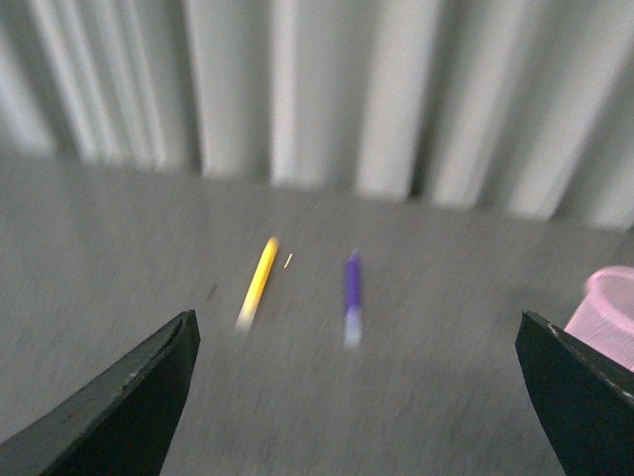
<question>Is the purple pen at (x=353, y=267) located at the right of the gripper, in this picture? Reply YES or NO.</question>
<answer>YES.</answer>
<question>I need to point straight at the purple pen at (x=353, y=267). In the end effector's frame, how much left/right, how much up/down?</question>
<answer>1.4 in right / 7.7 in down.</answer>
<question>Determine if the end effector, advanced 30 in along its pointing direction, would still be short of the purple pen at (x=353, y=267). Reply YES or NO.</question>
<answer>NO.</answer>
